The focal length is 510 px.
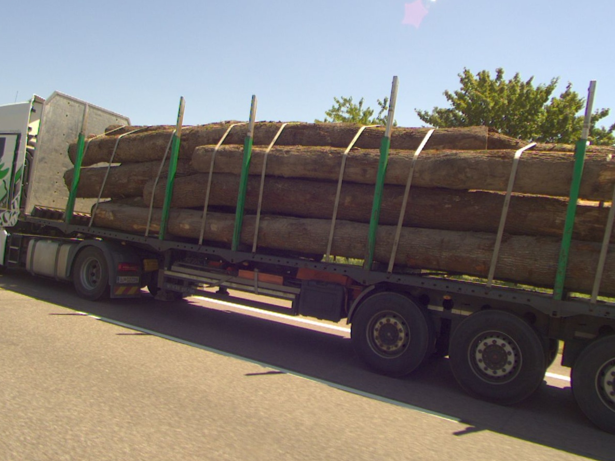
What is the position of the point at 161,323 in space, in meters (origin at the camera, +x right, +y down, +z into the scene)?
(-2.32, 1.42, 8.04)

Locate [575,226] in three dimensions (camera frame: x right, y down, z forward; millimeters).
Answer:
(3041, -38, 5902)

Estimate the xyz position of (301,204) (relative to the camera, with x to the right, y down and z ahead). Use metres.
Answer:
(-0.09, -0.37, 7.47)

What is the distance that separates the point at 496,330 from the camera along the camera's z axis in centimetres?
743

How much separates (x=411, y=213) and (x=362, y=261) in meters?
1.08

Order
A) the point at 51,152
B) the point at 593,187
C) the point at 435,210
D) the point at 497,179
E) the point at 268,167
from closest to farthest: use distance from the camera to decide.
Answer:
the point at 593,187 < the point at 497,179 < the point at 435,210 < the point at 268,167 < the point at 51,152

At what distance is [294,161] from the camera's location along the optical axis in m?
7.36

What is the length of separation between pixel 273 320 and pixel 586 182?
6128 mm

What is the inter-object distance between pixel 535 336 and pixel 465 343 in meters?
0.78

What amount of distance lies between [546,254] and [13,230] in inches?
422

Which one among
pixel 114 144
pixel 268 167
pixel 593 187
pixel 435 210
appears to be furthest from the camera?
pixel 114 144

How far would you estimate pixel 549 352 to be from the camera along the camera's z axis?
18.6 feet

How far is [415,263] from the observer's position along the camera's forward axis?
6599 mm

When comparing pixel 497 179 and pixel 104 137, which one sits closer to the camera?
pixel 497 179

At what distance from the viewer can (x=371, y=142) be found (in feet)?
23.9

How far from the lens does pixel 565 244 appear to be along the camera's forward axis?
5791 millimetres

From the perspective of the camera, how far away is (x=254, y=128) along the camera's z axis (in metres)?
8.26

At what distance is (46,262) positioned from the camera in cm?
1008

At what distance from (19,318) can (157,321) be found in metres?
1.98

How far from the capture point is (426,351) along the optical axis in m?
6.34

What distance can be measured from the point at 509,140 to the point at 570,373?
8.94 ft

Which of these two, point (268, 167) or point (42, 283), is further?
point (42, 283)
